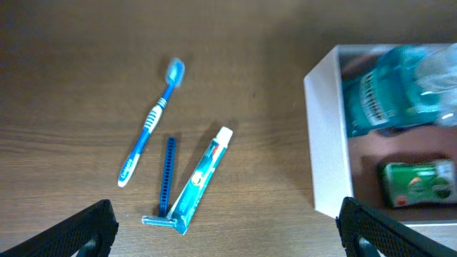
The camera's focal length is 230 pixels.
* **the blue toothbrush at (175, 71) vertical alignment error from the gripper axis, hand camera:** 3 mm up
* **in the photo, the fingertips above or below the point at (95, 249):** Above
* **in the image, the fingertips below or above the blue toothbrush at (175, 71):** Below
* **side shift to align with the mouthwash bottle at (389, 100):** 156 mm right
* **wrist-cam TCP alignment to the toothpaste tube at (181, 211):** 59 mm left and 152 mm down
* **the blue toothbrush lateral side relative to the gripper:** Left
